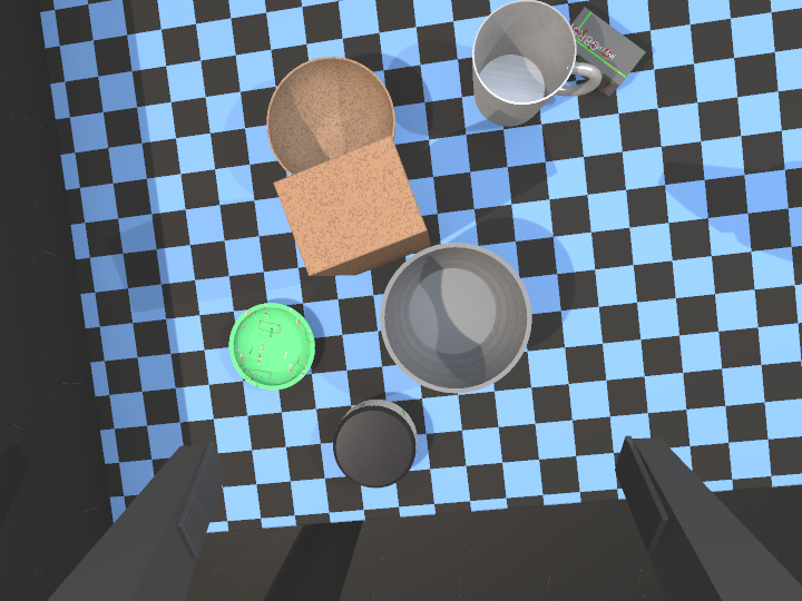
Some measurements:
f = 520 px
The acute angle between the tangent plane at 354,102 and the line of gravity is 44°.
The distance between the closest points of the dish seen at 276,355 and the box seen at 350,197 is 69 millimetres.
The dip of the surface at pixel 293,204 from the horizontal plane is 0°.
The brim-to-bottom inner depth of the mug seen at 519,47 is 88 millimetres.
